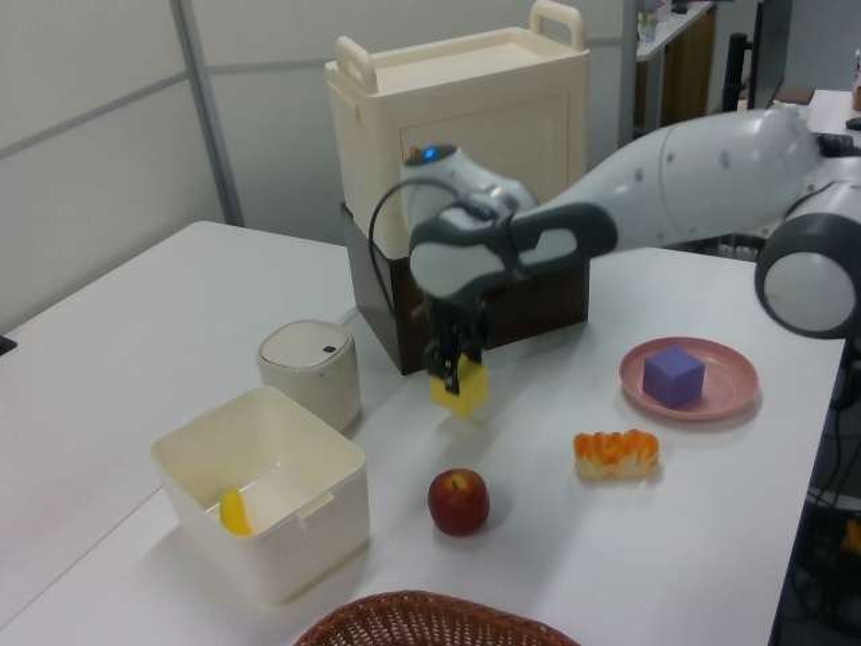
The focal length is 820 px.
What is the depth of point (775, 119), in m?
0.687
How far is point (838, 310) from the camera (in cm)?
62.4
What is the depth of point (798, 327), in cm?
65.5
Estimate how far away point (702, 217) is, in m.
0.728
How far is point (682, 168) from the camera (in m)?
0.720
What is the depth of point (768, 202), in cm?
69.1
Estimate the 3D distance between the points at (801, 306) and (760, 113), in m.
0.176
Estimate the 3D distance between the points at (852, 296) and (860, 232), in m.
0.050
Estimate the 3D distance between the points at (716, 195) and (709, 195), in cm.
0.6
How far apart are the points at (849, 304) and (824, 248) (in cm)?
4.7
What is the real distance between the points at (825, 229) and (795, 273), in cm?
4.0
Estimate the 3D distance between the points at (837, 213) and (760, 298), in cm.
8.8
